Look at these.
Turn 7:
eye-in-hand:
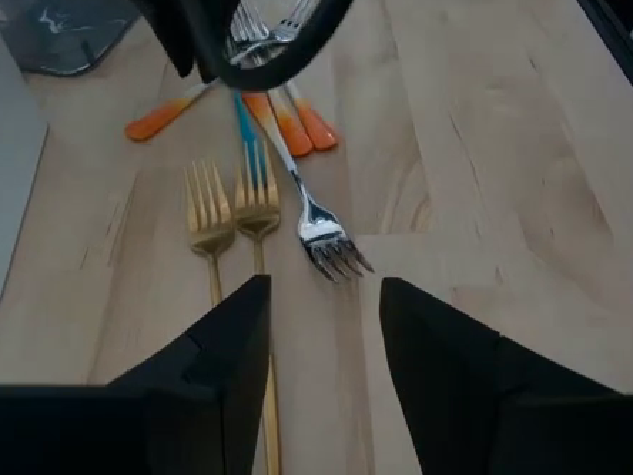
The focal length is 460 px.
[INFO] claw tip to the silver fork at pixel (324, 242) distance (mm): 152
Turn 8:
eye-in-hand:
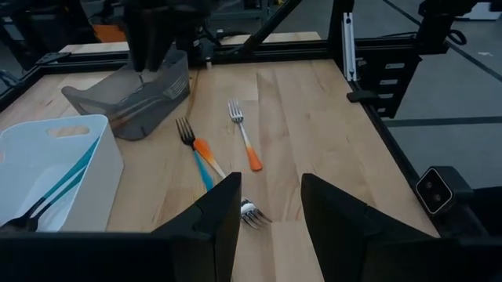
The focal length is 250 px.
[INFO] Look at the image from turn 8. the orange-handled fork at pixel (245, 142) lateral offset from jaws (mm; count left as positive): 24
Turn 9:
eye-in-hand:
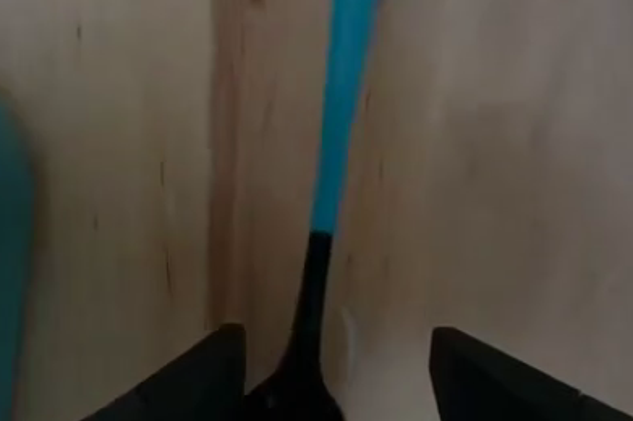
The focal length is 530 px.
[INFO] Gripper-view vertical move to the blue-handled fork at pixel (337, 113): up
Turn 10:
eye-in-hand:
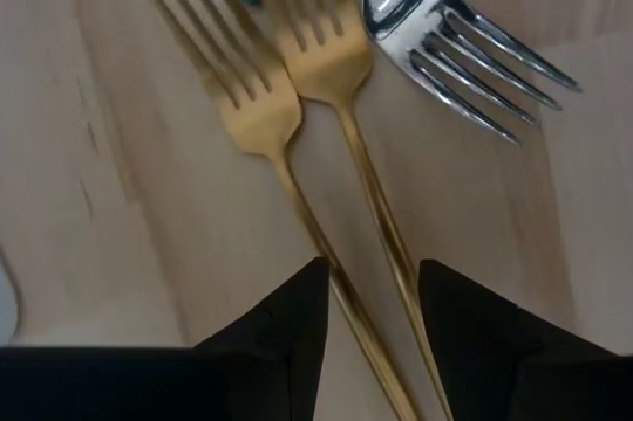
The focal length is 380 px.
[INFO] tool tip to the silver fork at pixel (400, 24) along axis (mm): 27
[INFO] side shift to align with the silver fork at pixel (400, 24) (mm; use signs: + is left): -6
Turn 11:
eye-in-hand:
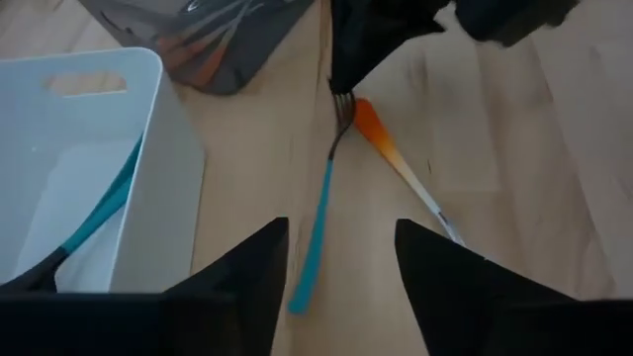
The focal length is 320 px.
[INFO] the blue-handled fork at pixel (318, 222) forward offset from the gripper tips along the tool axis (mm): 95
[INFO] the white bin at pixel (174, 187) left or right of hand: left
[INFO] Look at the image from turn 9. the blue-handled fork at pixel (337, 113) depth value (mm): 108
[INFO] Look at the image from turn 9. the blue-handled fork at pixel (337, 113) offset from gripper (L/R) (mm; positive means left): 2
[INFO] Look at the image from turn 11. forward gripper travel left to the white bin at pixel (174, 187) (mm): 75
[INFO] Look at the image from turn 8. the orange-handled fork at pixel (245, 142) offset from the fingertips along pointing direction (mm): 298
